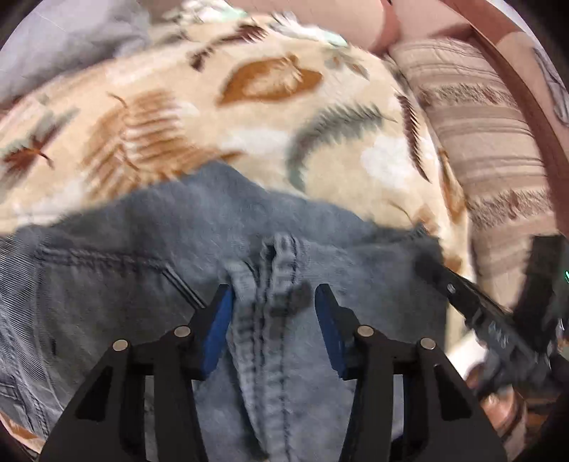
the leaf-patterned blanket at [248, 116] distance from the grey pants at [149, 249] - 16.7 centimetres.
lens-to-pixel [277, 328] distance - 12.8 centimetres.
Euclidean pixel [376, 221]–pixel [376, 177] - 6.0 centimetres.
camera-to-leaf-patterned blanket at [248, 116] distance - 20.9 centimetres.
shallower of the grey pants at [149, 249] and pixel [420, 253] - The grey pants at [149, 249].
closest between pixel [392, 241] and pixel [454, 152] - Pixel [392, 241].
